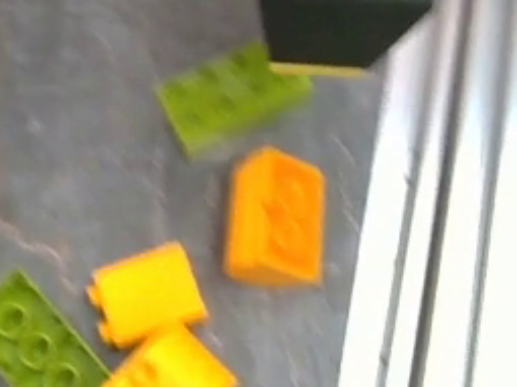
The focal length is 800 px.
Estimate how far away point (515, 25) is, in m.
0.38
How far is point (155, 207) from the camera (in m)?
0.36
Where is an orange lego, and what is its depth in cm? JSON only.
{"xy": [171, 385], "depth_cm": 28.3}
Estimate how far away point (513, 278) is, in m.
0.33
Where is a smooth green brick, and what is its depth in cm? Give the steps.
Location: (234, 96)
Opposite edges: (220, 56), (253, 128)
Apparent size = √((253 − 220)² + (128 − 56)²) = 79 px
Actual size ≈ 3.6 cm
Depth = focal length × actual size ÷ apparent size = 800 × 3.6 ÷ 79 = 36.5 cm
